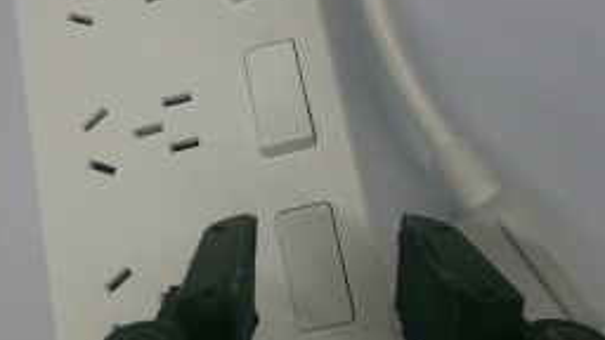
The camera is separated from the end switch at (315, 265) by 0.12 meters.
